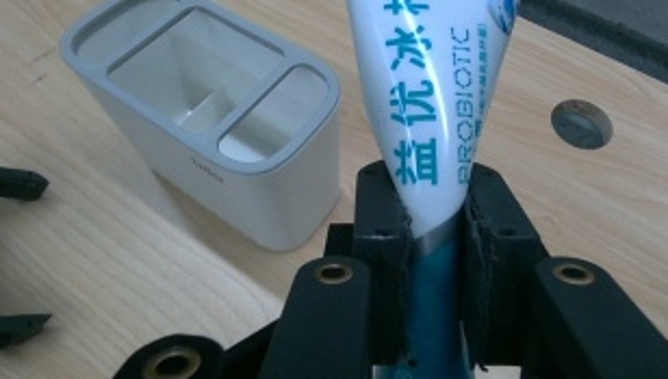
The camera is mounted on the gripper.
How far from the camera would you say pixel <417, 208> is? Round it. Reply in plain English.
It's about 3 in away.
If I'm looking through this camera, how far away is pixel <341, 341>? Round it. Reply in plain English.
Estimated at 2 in.
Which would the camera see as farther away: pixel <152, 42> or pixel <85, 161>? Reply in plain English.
Probably pixel <85, 161>.
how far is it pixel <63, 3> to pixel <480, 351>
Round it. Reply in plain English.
The distance is about 19 in.
